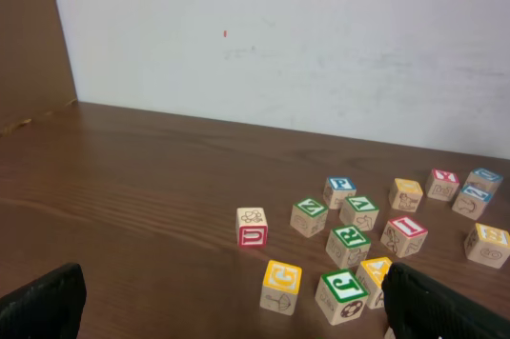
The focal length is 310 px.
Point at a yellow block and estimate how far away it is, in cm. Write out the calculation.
Position in the image: (283, 274)
Endpoints: (266, 273), (299, 281)
Span in pixels = √((299 − 266)² + (281 − 273)²) = 34 px
True span ≈ 2.9 cm
Depth = focal length × true span / span in pixels = 310 × 2.9 / 34 = 26.4 cm
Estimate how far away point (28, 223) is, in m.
0.353
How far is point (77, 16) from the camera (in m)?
0.608
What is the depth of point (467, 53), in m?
0.480
